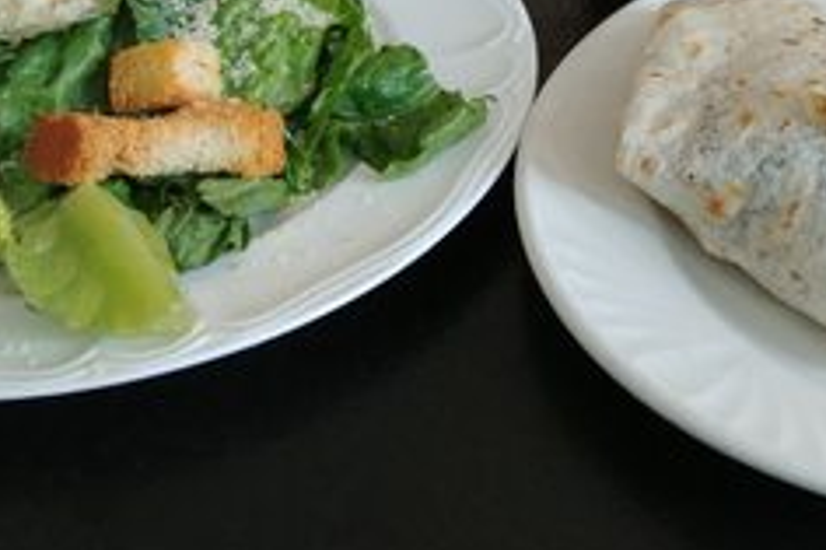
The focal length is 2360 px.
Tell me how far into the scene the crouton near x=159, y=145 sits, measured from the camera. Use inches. approx. 22.6 inches
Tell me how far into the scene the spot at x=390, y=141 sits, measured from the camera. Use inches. approx. 23.8 inches
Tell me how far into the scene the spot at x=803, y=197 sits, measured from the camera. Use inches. approx. 22.5 inches
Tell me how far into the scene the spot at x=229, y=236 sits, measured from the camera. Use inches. approx. 22.7 inches
